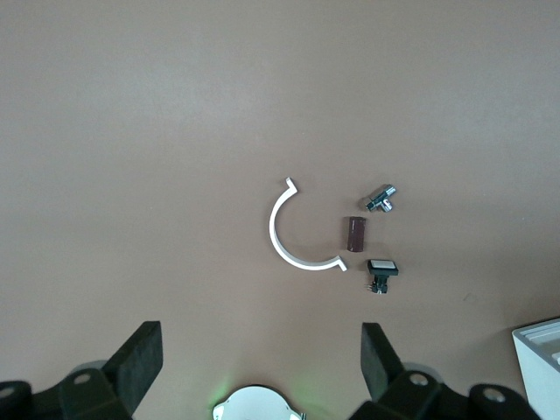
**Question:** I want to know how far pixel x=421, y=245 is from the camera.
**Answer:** about 630 millimeters

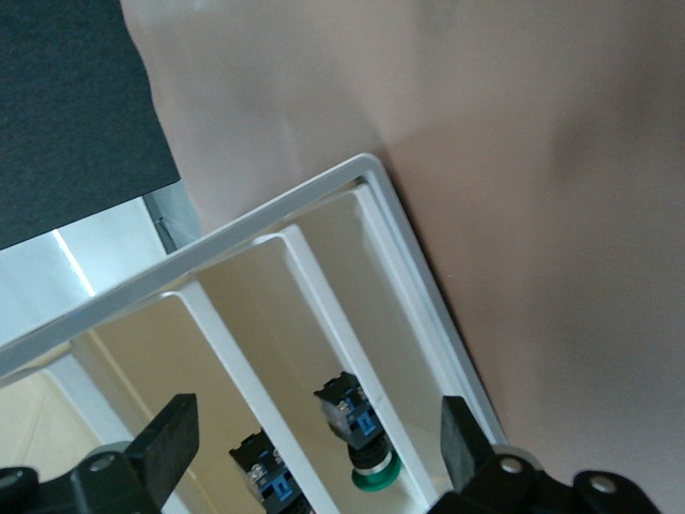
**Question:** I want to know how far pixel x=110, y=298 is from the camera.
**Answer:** about 197 millimeters

